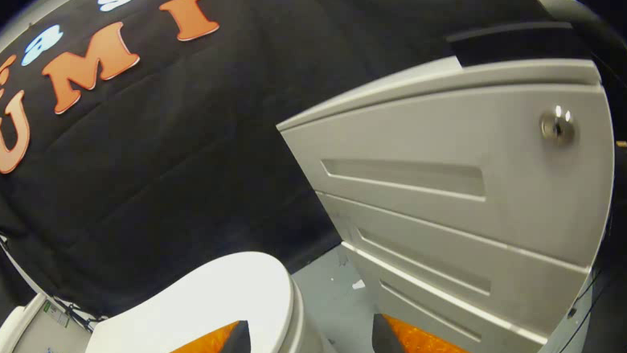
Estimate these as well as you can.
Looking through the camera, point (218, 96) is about 96.2 centimeters away.
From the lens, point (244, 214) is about 108.5 centimeters away.
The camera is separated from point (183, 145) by 92.9 centimeters.
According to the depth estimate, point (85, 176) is 75.1 centimeters from the camera.
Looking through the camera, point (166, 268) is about 96.2 centimeters away.
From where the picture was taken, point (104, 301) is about 88.0 centimeters away.
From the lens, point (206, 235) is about 102.4 centimeters away.
